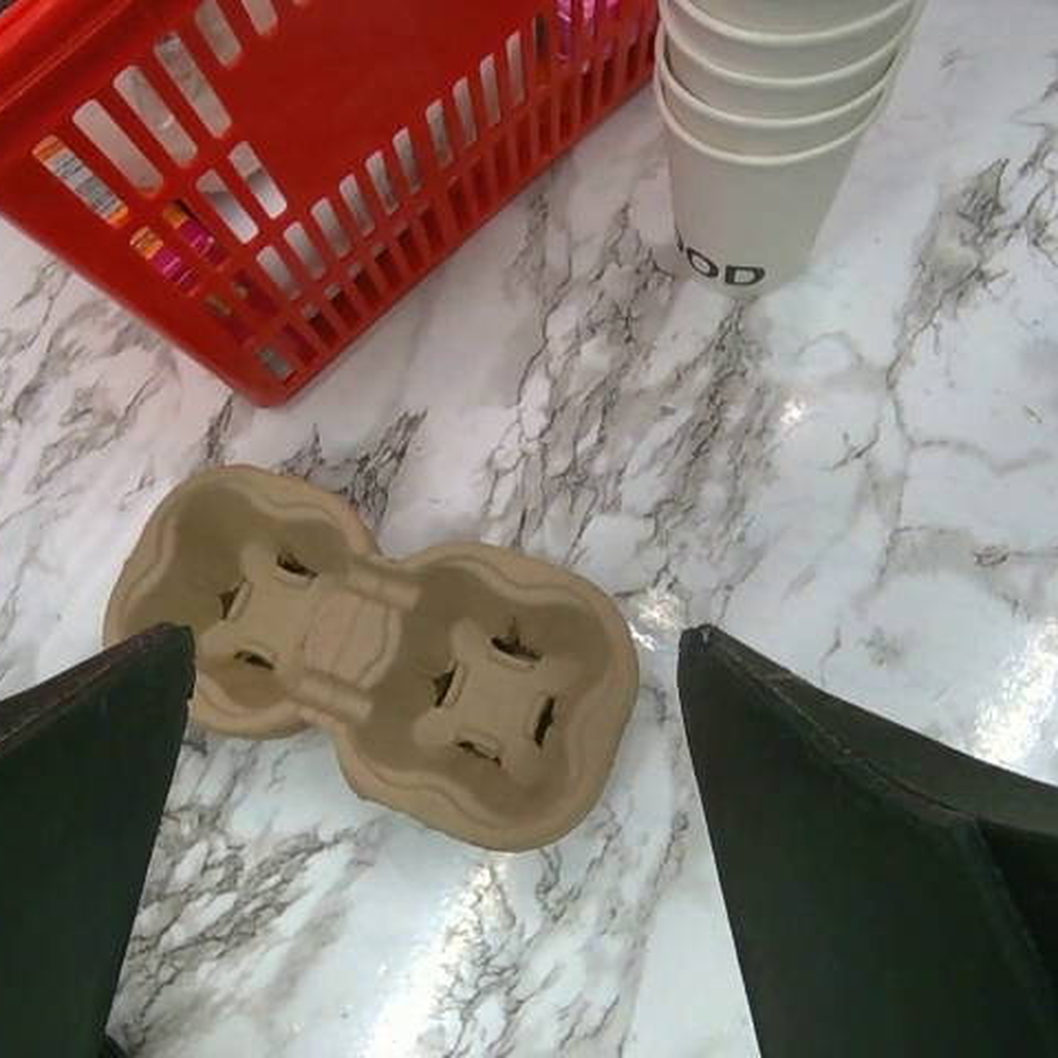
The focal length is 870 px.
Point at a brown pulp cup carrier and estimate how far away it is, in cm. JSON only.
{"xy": [466, 671], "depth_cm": 36.5}
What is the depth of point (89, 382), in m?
0.479
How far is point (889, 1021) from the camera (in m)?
0.078
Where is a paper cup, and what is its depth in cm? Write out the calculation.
Position in the image: (735, 49)
Edges: (675, 39), (895, 39)
Apparent span = 895 - 675 = 220 px
True span ≈ 6.9 cm
Depth = focal length × true span / apparent span = 870 × 6.9 / 220 = 27.3 cm
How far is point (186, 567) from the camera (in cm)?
37.3
